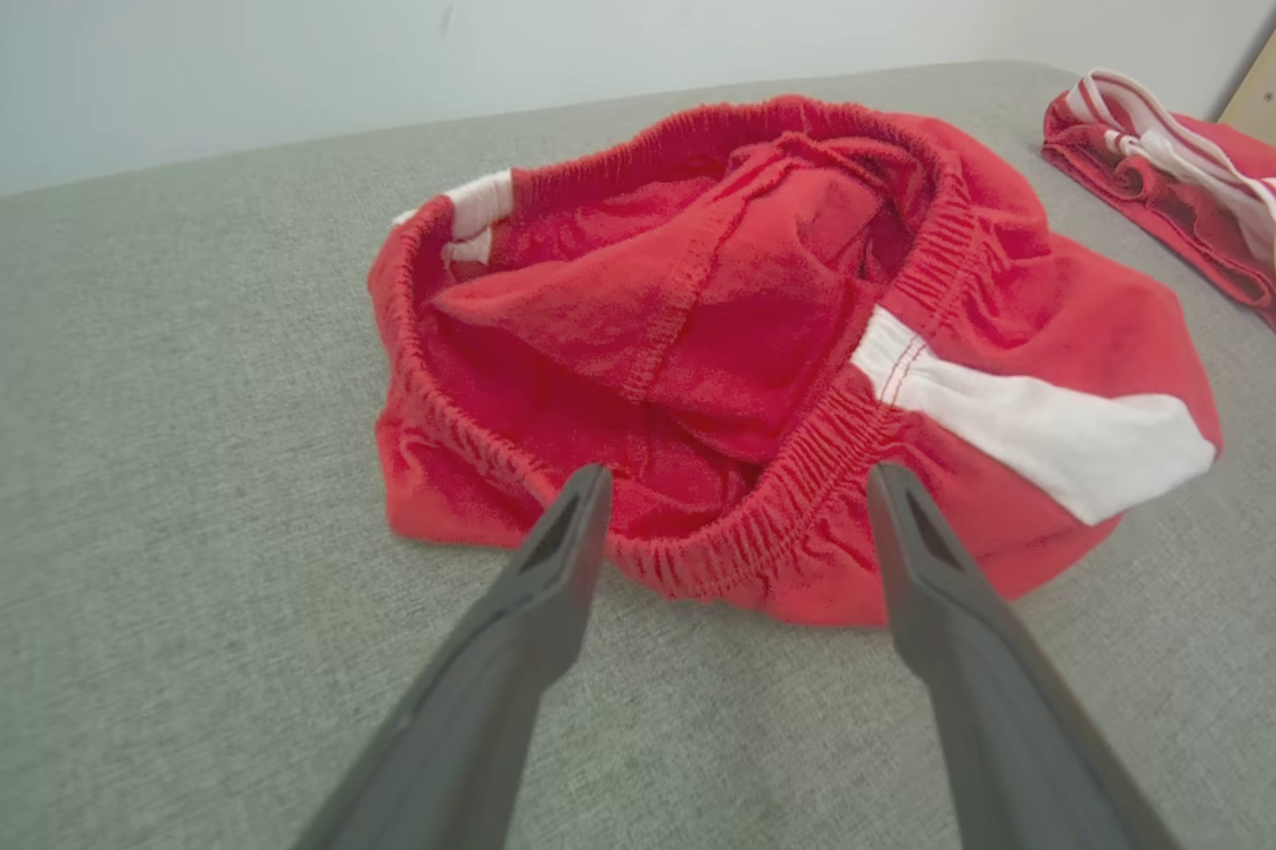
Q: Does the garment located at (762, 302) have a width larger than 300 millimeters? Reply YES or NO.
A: NO
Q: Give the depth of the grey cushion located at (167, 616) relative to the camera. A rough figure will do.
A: 0.13 meters, roughly.
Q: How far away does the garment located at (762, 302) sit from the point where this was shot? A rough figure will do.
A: The garment located at (762, 302) sits about 0.15 meters away.
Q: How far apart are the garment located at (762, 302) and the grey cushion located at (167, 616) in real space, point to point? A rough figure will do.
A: I'd say 0.15 meters.
